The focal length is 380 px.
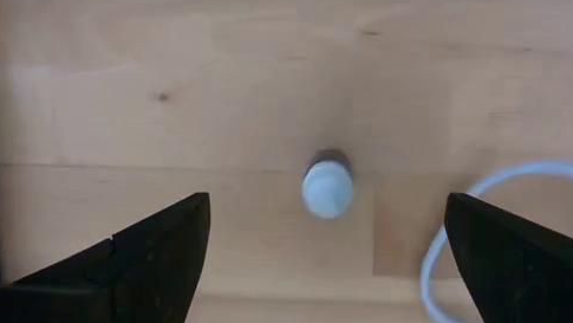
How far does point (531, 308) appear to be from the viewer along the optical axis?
67 mm

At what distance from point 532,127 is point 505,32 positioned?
0.039 metres

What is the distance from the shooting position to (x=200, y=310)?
0.188 metres

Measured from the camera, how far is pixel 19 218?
18.9cm

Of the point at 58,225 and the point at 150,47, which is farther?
the point at 58,225

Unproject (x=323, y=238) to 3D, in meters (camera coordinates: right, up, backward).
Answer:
(0.016, -0.034, -0.173)

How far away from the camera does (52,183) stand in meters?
0.183

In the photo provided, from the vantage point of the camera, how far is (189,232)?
89 millimetres

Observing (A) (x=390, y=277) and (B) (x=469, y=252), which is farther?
(A) (x=390, y=277)

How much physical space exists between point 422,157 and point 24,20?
18.7cm

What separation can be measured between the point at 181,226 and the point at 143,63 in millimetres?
109

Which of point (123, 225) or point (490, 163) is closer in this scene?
point (490, 163)

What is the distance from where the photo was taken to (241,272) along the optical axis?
181mm

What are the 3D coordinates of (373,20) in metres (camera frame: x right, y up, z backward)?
(0.035, 0.057, -0.152)

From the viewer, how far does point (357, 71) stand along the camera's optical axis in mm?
157

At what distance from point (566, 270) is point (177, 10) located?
0.515 feet

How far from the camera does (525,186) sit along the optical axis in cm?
15.8
